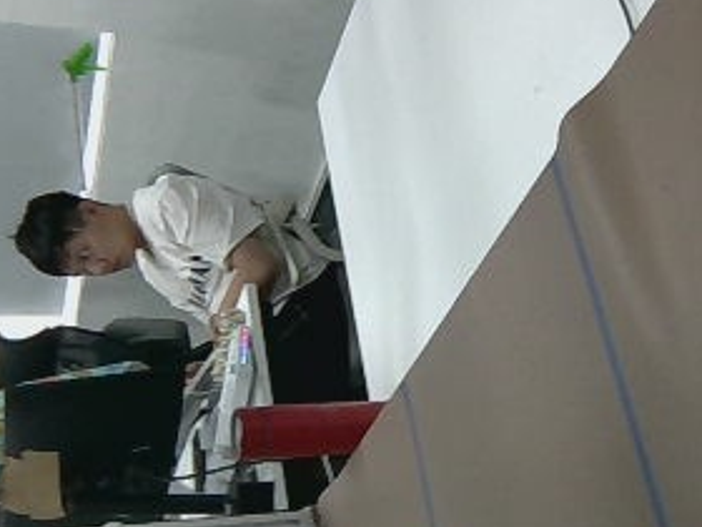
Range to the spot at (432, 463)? Around 1.144 m.
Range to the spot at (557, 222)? Around 0.889 m.
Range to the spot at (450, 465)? Around 1.101 m.
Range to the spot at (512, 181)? Around 1.202 m.
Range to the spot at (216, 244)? Around 2.695 m.
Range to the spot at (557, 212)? Around 0.890 m.
